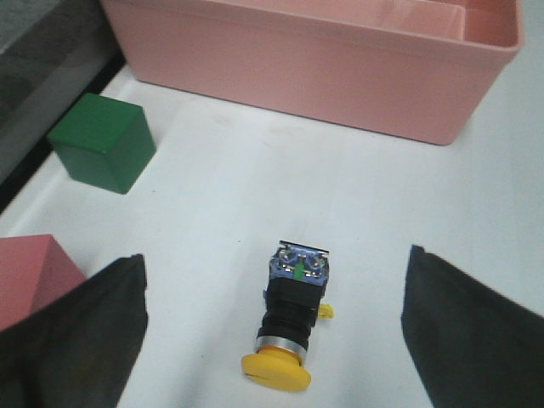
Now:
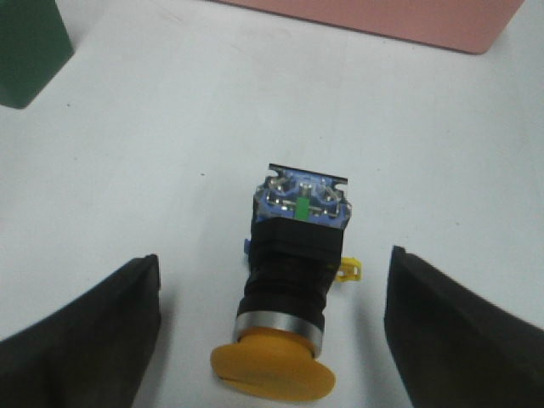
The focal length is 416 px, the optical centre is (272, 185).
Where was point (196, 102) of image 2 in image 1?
[236, 187]
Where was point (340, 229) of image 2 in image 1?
[320, 286]
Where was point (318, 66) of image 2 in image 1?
[322, 158]
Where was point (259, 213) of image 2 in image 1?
[272, 274]
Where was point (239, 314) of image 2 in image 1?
[258, 337]
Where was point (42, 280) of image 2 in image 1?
hidden
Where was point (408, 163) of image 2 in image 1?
[380, 234]
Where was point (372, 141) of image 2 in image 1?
[356, 217]
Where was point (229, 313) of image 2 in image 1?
[253, 335]
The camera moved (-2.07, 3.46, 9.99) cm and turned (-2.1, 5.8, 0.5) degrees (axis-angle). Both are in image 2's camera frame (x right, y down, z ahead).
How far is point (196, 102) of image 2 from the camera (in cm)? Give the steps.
Same point in image 1: (236, 187)
Lens distortion: small
Corrected for the turn = (236, 187) rotated by (2.1, -5.8, -0.5) degrees = (193, 172)
Parallax in y = 172 − 102 = 70 px
Pixels from centre = 172 − 185 = -13 px
Depth = (focal length × move down − pixels from centre × move ahead) ÷ parallax = (416 × 3.46 − (-13) × 9.99) ÷ 70 = (1439.36 − (-129.87)) ÷ 70 = 1569.23 ÷ 70 = 22.4 cm
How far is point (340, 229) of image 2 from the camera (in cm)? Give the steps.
Same point in image 1: (320, 286)
Lens distortion: small
Corrected for the turn = (320, 286) rotated by (2.1, -5.8, -0.5) degrees = (278, 269)
Parallax in x = 278 − 340 = -62 px
Pixels from centre = 278 − 272 = 6 px
Depth = (focal length × move right − pixels from centre × move ahead) ÷ parallax = (416 × (-2.07) − 6 × 9.99) ÷ (-62) = (-861.12 − 59.94) ÷ (-62) = -921.06 ÷ (-62) = 14.9 cm
